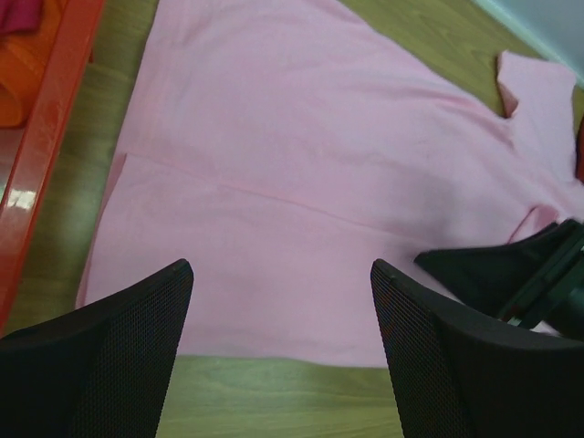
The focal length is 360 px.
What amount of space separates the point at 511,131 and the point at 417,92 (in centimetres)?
16.2

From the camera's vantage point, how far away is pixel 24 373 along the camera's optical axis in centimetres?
5.9

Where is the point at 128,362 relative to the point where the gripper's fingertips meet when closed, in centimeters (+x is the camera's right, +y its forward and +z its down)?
(-3.8, -5.4, 1.9)

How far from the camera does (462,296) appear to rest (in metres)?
0.296

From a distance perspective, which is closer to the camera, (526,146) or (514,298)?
(514,298)

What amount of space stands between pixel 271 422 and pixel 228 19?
331 mm

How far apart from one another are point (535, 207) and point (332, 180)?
330 mm

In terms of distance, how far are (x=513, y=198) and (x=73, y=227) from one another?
485 millimetres

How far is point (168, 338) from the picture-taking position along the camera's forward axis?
123 mm

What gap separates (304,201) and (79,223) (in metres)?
0.172

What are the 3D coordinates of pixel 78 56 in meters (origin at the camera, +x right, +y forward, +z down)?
(-0.105, 0.172, -0.081)

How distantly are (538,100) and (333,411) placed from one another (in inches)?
19.15

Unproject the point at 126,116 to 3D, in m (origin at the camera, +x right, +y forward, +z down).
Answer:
(-0.118, 0.248, -0.075)

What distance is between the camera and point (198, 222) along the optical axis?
0.270 meters

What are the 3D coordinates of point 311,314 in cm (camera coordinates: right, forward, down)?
(1.5, 31.2, 7.9)

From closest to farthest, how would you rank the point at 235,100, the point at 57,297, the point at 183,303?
the point at 183,303 → the point at 57,297 → the point at 235,100

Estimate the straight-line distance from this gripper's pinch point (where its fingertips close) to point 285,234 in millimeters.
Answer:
155

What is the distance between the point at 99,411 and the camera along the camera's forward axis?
81 mm

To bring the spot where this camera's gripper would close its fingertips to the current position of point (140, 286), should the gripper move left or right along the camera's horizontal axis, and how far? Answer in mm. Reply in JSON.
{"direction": "left", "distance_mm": 42}

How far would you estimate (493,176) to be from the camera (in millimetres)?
439

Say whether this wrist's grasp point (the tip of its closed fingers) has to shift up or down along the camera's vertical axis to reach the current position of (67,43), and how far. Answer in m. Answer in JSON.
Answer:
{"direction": "up", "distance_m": 0.105}

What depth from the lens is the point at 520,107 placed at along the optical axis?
0.463m

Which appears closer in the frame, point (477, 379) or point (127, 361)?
point (477, 379)

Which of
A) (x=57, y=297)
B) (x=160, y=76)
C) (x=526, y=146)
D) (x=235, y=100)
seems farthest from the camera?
(x=526, y=146)

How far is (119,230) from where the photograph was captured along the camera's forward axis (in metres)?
0.244

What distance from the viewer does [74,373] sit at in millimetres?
72

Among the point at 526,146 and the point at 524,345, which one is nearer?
the point at 524,345
